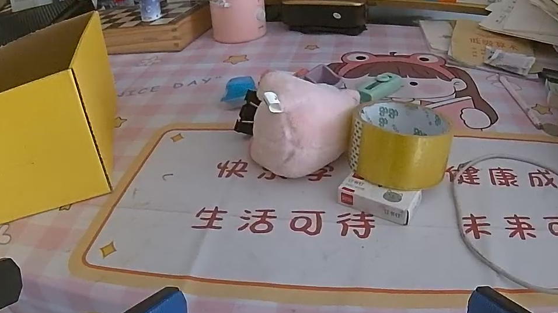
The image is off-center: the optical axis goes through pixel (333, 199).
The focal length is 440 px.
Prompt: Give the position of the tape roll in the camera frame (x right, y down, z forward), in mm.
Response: 54, -29, 306

